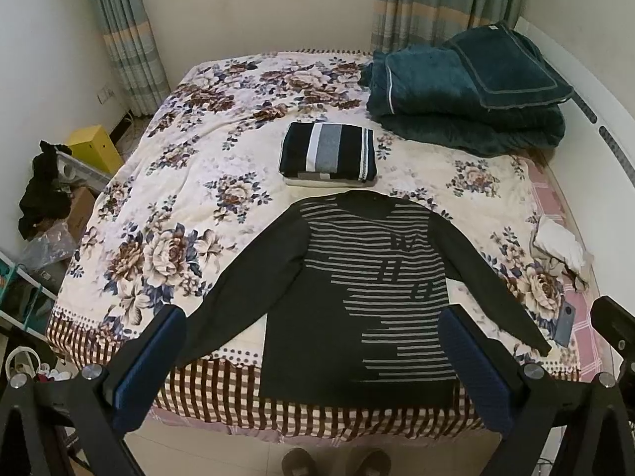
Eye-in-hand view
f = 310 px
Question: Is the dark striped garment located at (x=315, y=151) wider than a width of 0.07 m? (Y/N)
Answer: Y.

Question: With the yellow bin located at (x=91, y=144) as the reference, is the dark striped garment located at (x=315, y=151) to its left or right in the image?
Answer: Right.

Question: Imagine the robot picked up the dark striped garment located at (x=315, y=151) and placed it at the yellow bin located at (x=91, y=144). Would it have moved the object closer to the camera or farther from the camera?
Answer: Farther.

